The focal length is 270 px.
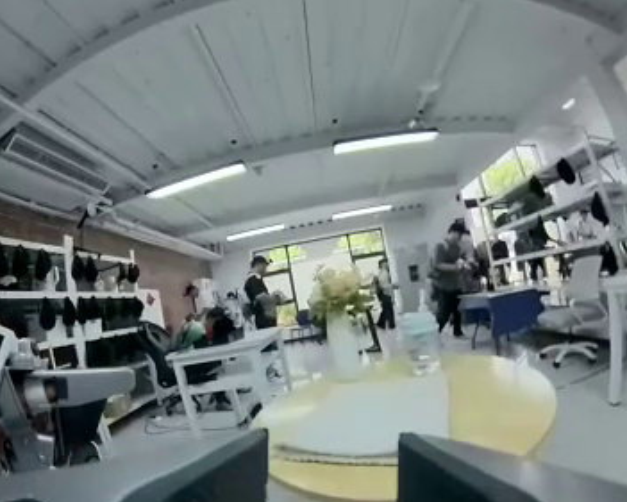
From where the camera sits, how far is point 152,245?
4608mm

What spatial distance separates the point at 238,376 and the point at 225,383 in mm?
87

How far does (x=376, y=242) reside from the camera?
5.141 m

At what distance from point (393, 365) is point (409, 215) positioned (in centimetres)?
504.5

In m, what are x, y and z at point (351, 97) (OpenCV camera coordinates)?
(0.368, -1.616, 2.691)

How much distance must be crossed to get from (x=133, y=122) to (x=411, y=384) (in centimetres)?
311.5

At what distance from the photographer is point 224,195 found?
4391mm

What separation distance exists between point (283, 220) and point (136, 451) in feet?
13.955

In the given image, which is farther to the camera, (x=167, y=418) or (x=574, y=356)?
(x=167, y=418)

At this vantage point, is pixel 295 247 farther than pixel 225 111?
Yes

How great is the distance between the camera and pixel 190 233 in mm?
4970

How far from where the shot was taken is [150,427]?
2.143 metres

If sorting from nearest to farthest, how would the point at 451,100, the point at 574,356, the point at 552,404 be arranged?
the point at 552,404 < the point at 574,356 < the point at 451,100

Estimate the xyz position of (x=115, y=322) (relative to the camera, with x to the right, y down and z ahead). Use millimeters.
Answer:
(-2276, 723, 2632)

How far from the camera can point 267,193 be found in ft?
15.381

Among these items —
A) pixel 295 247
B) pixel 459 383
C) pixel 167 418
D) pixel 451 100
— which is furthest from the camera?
pixel 295 247

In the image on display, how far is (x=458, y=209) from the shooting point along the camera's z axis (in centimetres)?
521.7

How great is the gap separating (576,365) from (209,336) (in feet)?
9.440

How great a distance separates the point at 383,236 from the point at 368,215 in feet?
1.655

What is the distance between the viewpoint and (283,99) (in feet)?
8.492

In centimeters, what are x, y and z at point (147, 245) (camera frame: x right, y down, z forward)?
(-295.5, -17.8, 447.1)

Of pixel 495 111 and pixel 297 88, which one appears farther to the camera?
pixel 495 111

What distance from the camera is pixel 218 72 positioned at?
2089 mm
